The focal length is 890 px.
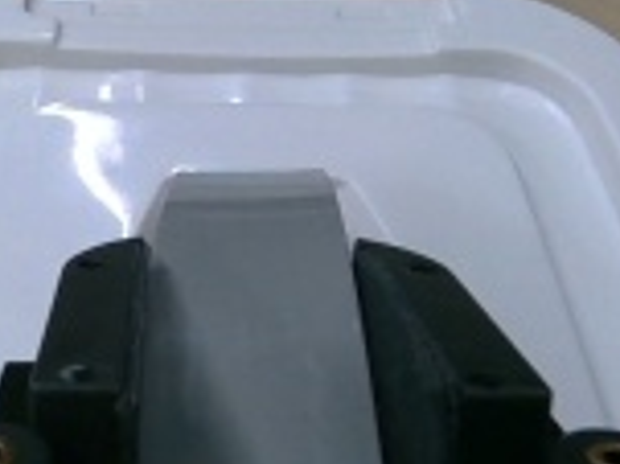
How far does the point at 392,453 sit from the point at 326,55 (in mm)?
111

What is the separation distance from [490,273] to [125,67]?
0.267ft

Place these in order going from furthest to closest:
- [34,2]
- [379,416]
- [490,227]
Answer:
[34,2]
[490,227]
[379,416]

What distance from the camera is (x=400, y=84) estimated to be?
189 millimetres

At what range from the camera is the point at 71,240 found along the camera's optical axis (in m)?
0.141

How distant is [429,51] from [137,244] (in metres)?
0.106

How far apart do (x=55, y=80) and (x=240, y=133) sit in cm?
4.0

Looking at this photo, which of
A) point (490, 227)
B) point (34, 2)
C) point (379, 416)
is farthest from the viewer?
point (34, 2)

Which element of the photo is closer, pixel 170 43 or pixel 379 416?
pixel 379 416

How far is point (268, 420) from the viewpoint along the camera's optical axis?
87 mm

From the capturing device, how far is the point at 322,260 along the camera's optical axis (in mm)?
100

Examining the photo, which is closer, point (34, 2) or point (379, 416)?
point (379, 416)

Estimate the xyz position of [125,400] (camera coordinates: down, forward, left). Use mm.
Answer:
(14, 72, 15)

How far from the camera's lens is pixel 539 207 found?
17.4cm

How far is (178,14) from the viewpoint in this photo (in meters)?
0.186

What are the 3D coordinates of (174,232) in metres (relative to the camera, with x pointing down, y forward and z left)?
(0.000, 0.102, 0.016)

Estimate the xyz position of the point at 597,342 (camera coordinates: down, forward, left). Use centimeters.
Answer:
(1.7, 14.8, -4.4)

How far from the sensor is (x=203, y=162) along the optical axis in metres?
0.163

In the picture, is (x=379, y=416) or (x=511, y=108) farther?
(x=511, y=108)

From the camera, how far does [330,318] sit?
95 millimetres

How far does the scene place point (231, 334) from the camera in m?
0.092

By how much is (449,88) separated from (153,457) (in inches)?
5.01
